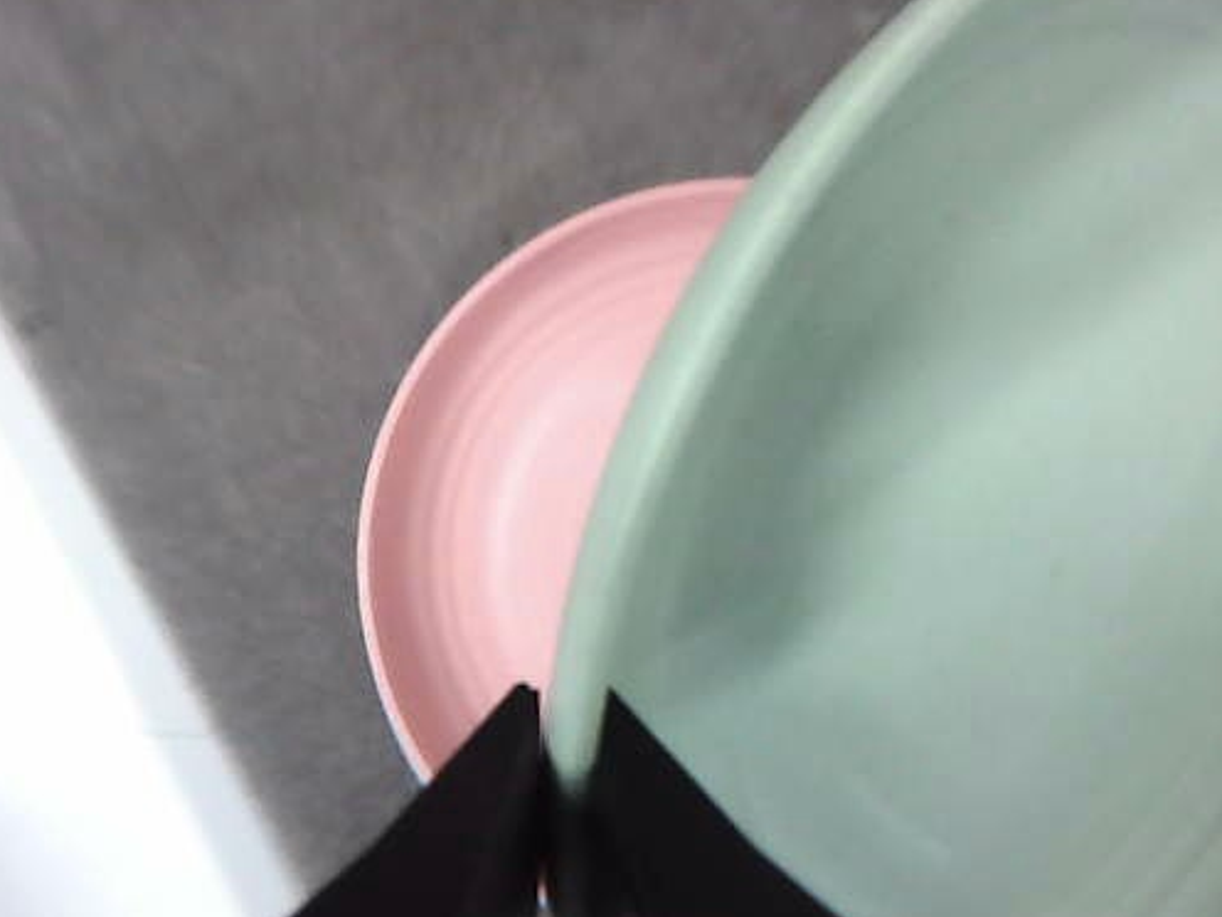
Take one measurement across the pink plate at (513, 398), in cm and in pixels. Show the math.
True span ≈ 15.0 cm
Edges: (394, 731), (602, 206)
Span in pixels = sqrt((602 - 394)^2 + (731 - 206)^2) = 565 px
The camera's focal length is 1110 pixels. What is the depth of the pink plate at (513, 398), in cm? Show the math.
Distance from the camera = focal length * true span / span in pixels = 1110 * 15.0 / 565 = 29.5 cm
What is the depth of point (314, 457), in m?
0.329
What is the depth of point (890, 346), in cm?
13.0
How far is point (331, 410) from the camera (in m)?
0.330
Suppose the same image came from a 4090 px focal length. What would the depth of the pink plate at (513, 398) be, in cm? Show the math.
Distance from the camera = focal length * true span / span in pixels = 4090 * 15.0 / 565 = 108.6 cm
